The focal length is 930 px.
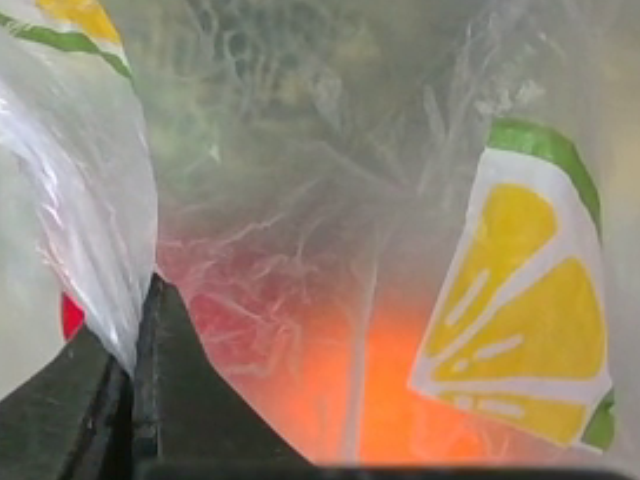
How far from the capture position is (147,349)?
0.113m

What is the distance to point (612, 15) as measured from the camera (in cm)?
27.3

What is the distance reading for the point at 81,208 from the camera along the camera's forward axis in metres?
0.123

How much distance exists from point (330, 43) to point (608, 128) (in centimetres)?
8.7

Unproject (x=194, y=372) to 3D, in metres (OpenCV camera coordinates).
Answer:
(-0.014, 0.015, 0.104)

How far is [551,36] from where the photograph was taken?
0.910ft

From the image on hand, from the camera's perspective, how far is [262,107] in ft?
0.984

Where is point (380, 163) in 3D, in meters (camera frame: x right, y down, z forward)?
(0.018, -0.025, 0.300)

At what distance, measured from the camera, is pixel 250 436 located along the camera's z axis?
87 mm

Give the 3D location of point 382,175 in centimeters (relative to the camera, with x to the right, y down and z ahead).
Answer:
(1.9, -2.1, 30.1)

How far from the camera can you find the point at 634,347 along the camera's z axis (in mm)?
279

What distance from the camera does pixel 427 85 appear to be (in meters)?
0.293

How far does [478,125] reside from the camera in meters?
0.289
